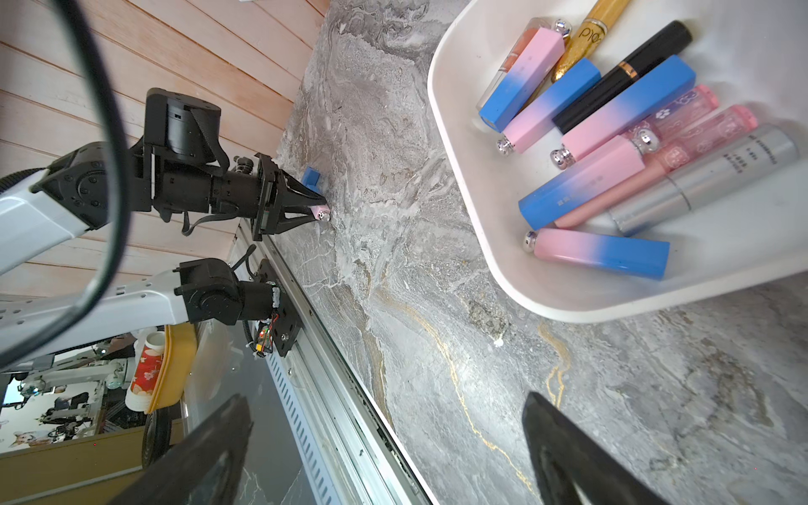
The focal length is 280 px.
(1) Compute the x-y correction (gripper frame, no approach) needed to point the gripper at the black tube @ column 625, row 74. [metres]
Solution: It's 0.158 m right and 0.101 m up in the gripper's frame.
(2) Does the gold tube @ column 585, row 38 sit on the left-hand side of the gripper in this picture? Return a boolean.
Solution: false
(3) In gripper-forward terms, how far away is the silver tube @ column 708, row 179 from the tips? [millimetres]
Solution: The silver tube @ column 708, row 179: 94 mm.
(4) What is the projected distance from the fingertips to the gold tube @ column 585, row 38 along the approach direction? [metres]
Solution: Still 0.198 m.
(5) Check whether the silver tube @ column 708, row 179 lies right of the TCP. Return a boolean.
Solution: true
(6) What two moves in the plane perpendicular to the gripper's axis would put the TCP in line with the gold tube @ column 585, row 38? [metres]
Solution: The sideways and vertical offset from the gripper's axis to the gold tube @ column 585, row 38 is 0.147 m right and 0.126 m up.
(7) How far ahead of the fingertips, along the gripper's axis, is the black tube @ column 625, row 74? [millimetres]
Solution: Approx. 160 mm.
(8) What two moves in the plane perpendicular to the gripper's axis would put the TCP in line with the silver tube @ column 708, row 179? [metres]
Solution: Shift 0.174 m right and 0.051 m up.
